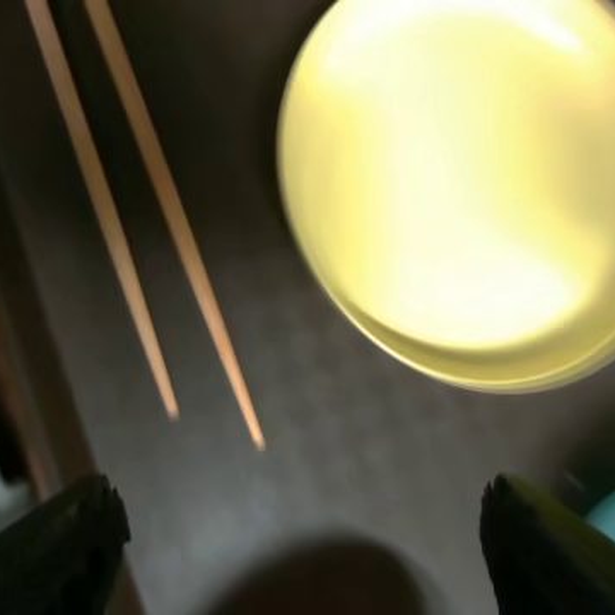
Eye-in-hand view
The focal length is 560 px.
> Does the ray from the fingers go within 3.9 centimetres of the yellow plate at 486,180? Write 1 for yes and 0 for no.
0
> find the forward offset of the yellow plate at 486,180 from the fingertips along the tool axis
Looks like 6.8 inches.
